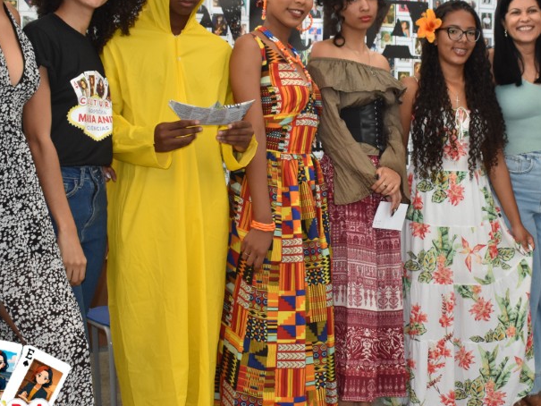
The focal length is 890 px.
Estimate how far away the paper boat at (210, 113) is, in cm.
246.7
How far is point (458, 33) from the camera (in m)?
3.255
